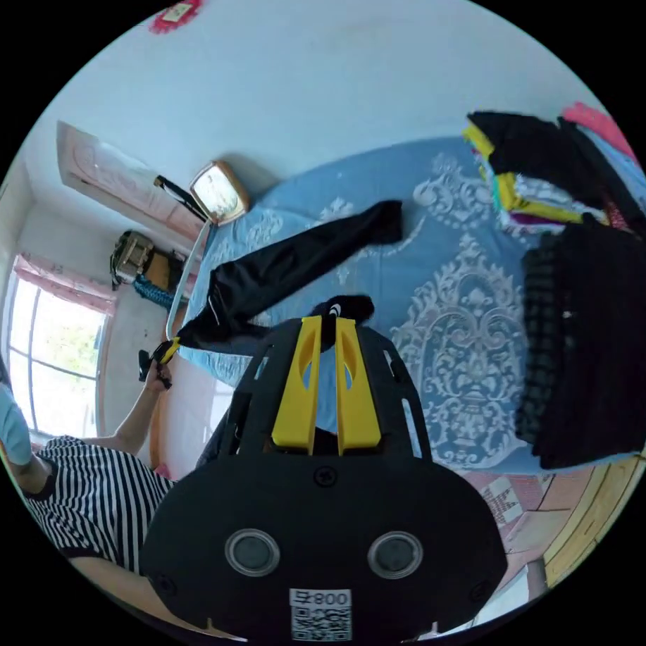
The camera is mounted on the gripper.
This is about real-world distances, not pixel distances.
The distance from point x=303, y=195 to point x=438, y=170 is 0.48 m.
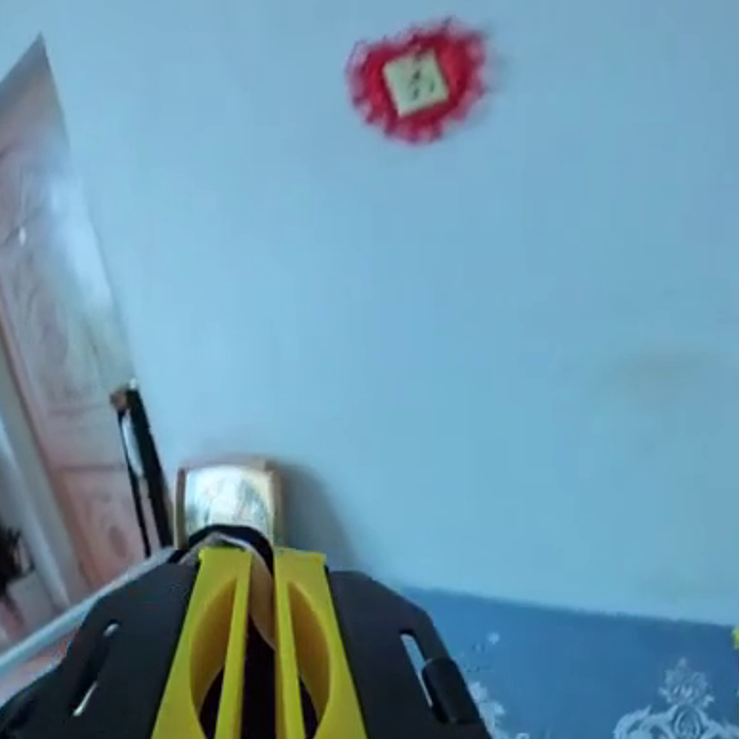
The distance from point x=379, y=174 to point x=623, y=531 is 0.75 m.
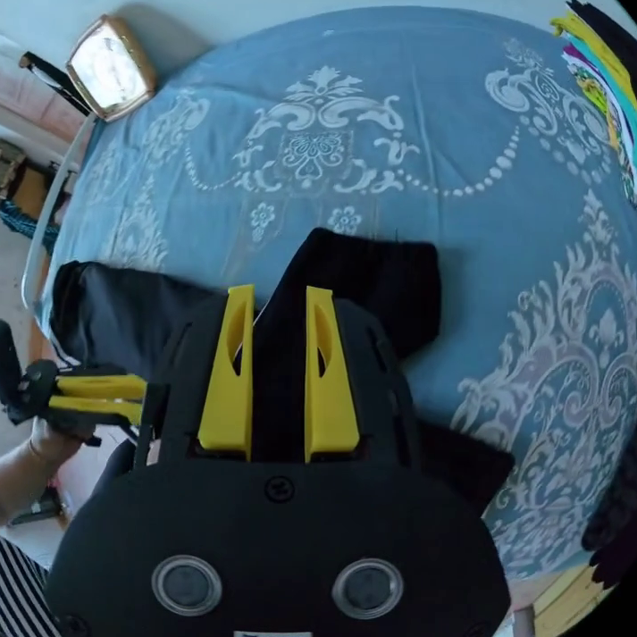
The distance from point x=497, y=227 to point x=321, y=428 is 0.24 m.
